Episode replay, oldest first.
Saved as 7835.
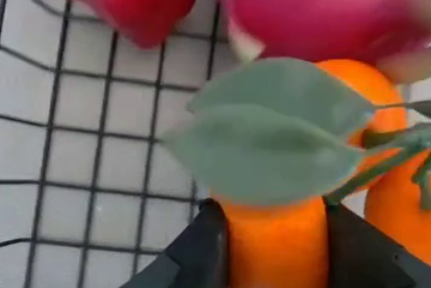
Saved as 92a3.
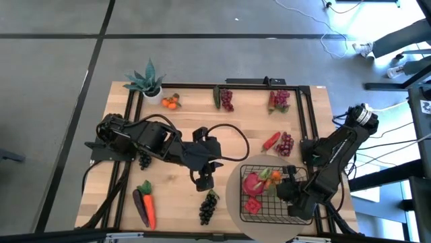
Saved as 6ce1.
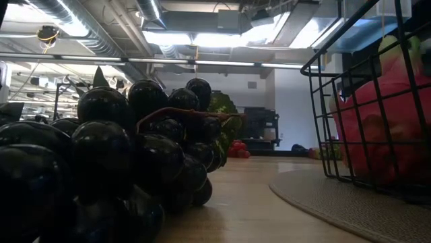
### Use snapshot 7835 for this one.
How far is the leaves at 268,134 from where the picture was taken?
0.09 metres

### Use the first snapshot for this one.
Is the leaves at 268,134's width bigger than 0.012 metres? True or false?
true

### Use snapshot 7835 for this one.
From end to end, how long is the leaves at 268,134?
0.04 metres

